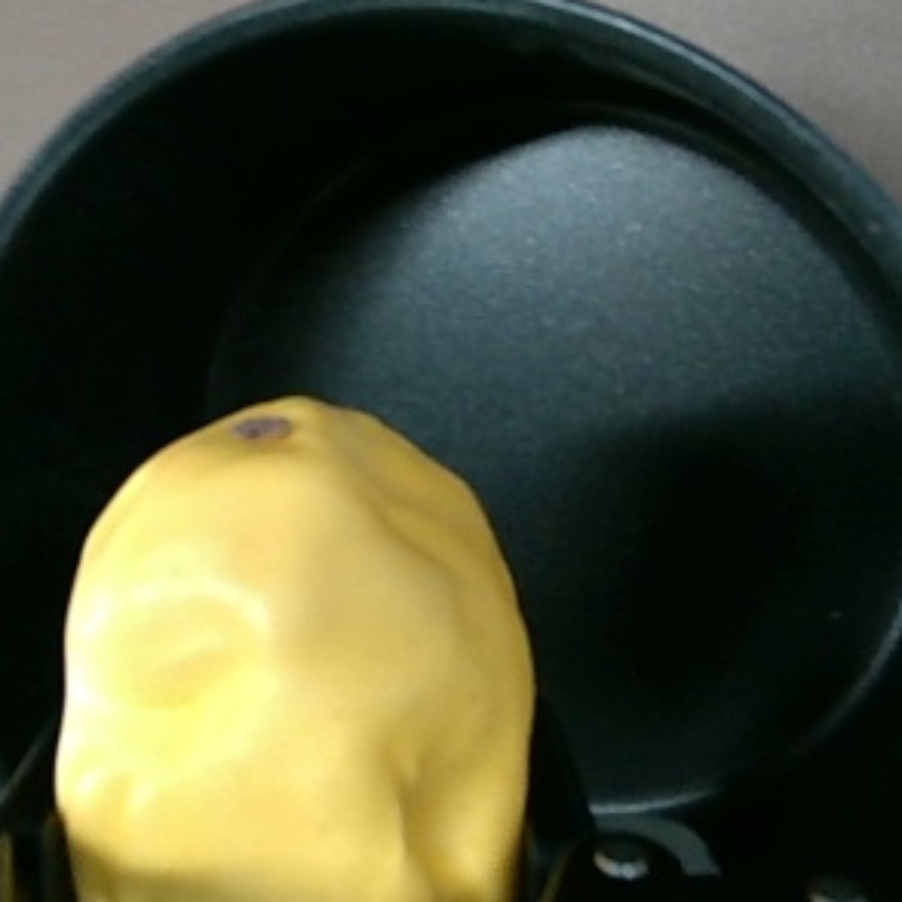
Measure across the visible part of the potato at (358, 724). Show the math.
True size ≈ 4.9 cm
Edge pixels: (62, 724), (532, 724)
Apparent size = 532 - 62 = 470 px
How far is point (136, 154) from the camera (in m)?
0.186
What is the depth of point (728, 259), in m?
0.197
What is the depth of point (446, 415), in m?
0.216
